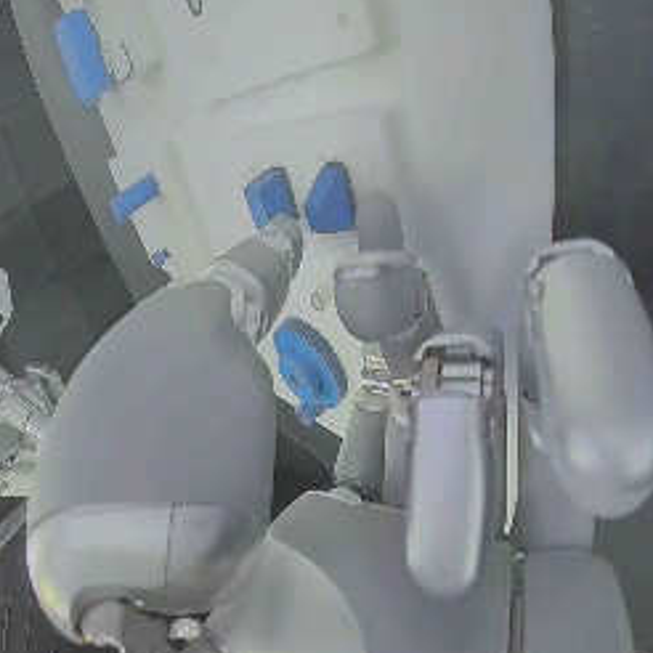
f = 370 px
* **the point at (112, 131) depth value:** 29.3 centimeters
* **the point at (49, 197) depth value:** 84.7 centimeters
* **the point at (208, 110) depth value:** 17.4 centimeters
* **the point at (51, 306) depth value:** 95.5 centimeters
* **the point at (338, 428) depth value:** 30.4 centimeters
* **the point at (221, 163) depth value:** 19.2 centimeters
